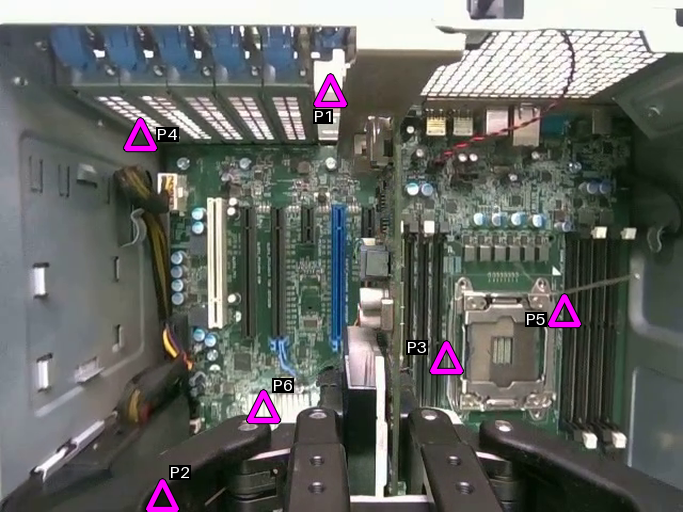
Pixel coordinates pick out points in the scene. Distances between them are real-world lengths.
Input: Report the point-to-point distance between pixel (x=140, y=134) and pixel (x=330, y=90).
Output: 137 millimeters
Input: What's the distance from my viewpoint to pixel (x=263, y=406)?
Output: 291 millimeters
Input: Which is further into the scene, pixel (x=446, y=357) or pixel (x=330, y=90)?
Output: pixel (x=446, y=357)
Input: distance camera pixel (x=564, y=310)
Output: 296 millimeters
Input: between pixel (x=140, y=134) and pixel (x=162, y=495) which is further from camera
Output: pixel (x=140, y=134)
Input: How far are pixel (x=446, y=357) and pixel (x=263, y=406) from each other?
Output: 133 millimeters
